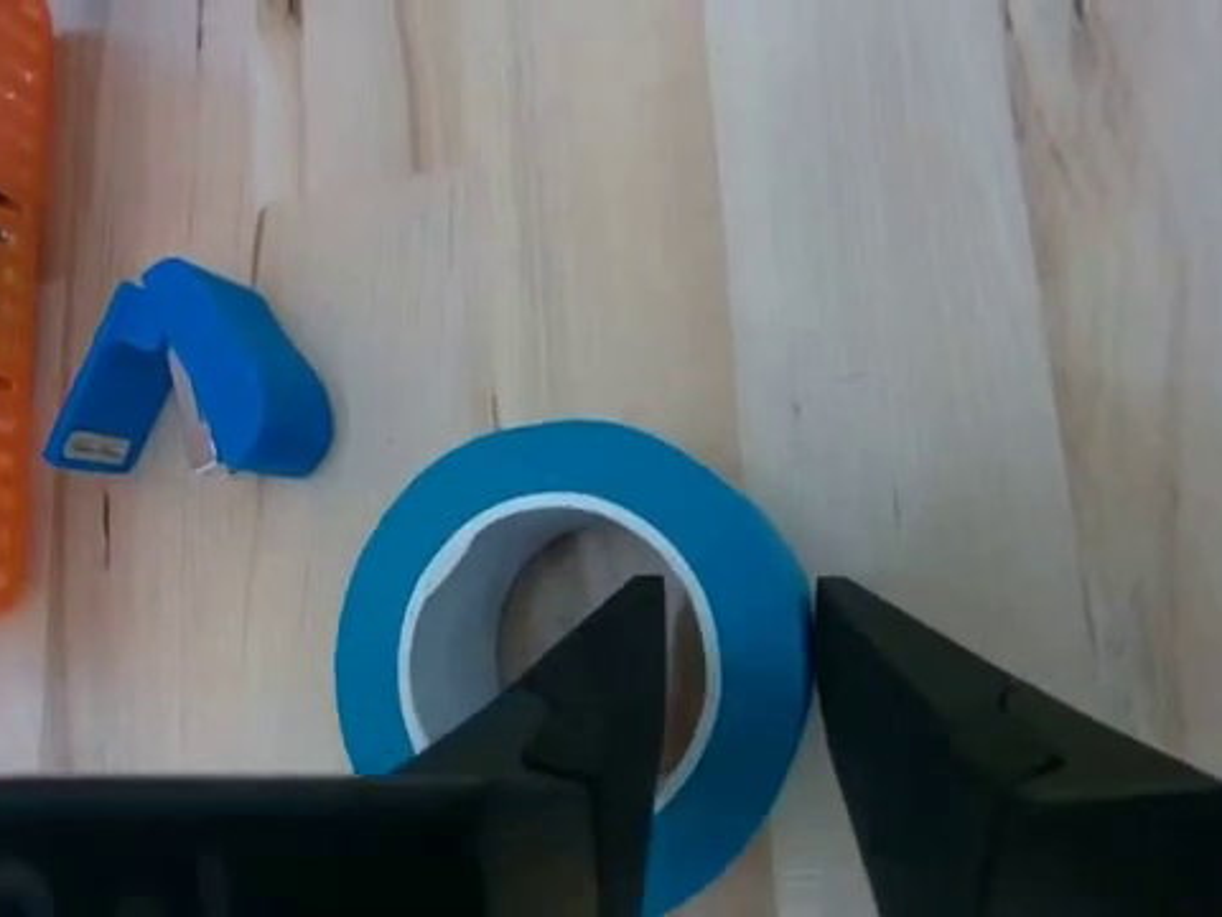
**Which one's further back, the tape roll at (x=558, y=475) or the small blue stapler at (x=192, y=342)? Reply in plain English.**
In this photo, of the tape roll at (x=558, y=475) and the small blue stapler at (x=192, y=342), the more distant one is the small blue stapler.

